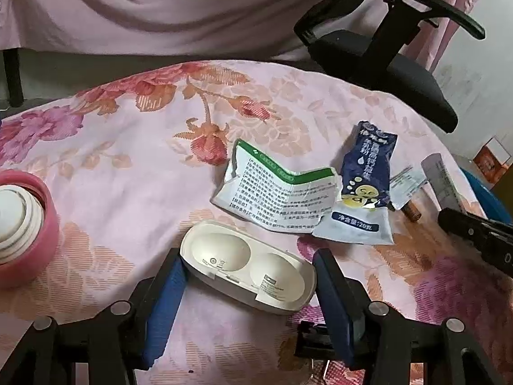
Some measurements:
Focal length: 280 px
Checking the office chair against the blue packet, the one with less depth is the blue packet.
Of the two, the binder clip and the wrapper, the one nearest the camera is the binder clip.
